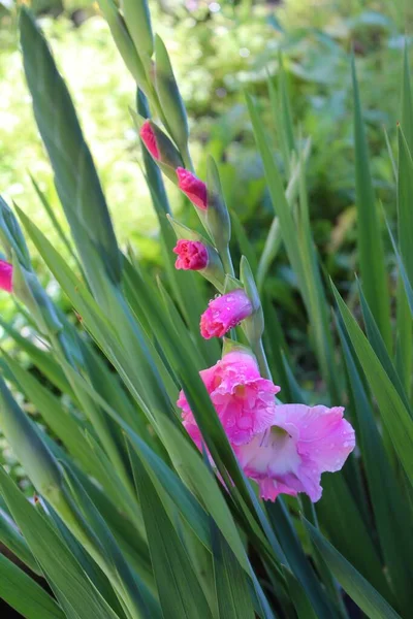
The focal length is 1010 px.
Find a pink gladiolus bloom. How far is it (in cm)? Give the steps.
Pixel: (297, 450)
Edge pixels: (249, 477), (348, 422)
Apparent size = sqrt((348 - 249)**2 + (477 - 422)**2) = 113 px
Physical size ~ 8.1 cm
Depth = focal length * physical size / apparent size = 1010 * 8.1 / 113 = 72.4 cm
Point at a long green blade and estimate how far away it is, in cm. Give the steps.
Pixel: (370, 227)
Edge pixels: (353, 58), (388, 349)
Apparent size = sqrt((388 - 353)**2 + (349 - 58)**2) = 293 px
Physical size ~ 30.8 cm
Depth = focal length * physical size / apparent size = 1010 * 30.8 / 293 = 106.2 cm
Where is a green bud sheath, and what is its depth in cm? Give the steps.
Pixel: (170, 96)
Edge pixels: (156, 36), (184, 152)
Apparent size = sqrt((184 - 156)**2 + (152 - 36)**2) = 119 px
Physical size ~ 8.4 cm
Depth = focal length * physical size / apparent size = 1010 * 8.4 / 119 = 71.3 cm
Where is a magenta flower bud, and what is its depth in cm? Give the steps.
Pixel: (225, 314)
Edge pixels: (201, 333), (247, 296)
Apparent size = sqrt((247 - 201)**2 + (333 - 296)**2) = 59 px
Physical size ~ 4.0 cm
Depth = focal length * physical size / apparent size = 1010 * 4.0 / 59 = 68.5 cm
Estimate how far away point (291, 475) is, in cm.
72.4
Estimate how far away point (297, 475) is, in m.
0.725
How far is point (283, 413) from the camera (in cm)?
71.9
